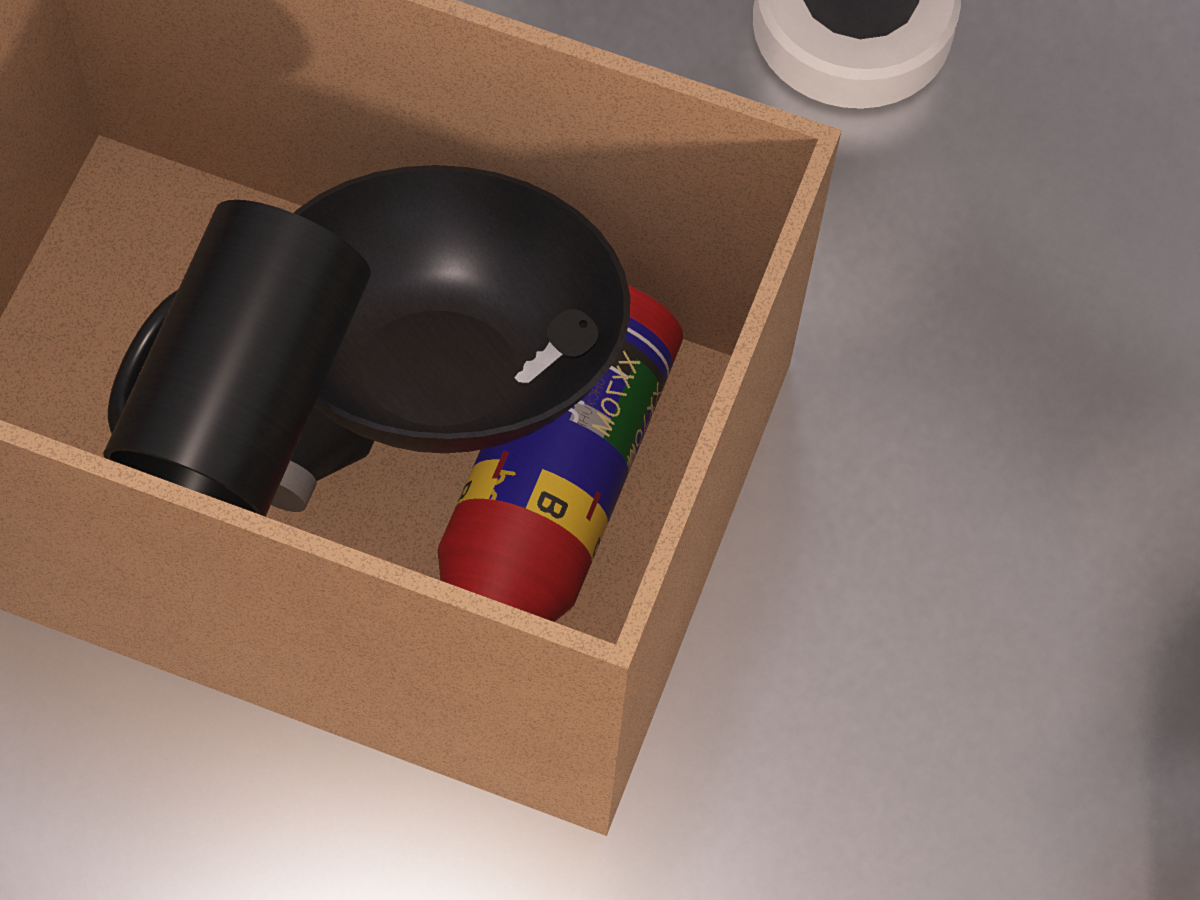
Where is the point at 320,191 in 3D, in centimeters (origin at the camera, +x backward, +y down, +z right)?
(-133.6, -12.9, -13.9)

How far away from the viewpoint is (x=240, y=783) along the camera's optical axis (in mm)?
1231

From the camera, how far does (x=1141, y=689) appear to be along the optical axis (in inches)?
49.84

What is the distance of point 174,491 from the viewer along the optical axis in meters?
1.052

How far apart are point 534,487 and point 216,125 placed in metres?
0.255

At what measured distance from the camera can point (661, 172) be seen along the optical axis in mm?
1201

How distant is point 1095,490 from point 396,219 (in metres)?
0.366

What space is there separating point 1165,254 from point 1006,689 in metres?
0.255

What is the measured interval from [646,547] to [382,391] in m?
0.163

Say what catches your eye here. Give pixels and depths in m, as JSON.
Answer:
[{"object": "key", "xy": [562, 343], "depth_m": 1.191}]

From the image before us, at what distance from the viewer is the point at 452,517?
123.7 cm

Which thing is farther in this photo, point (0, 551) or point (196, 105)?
point (196, 105)

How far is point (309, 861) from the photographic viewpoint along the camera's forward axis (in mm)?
1217

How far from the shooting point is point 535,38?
3.763ft

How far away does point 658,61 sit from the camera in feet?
4.609

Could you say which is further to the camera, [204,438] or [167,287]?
[167,287]

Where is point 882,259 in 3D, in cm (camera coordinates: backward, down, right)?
(-135.9, -9.7, 14.3)
